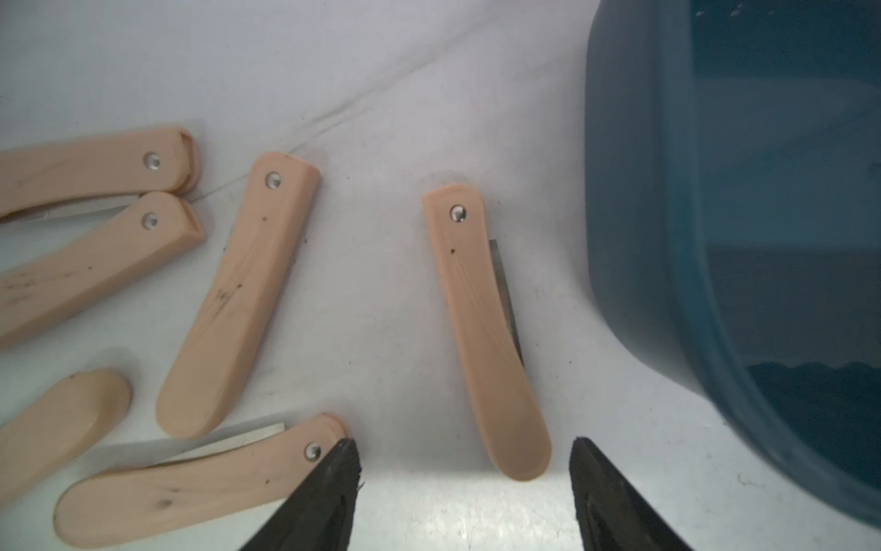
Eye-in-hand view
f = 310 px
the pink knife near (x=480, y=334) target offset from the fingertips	Right 0.8 cm, up 2.6 cm and forward 2.1 cm
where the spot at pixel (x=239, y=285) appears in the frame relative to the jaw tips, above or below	Above
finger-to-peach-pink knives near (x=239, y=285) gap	8.6 cm
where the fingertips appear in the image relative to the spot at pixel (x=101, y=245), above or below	Below
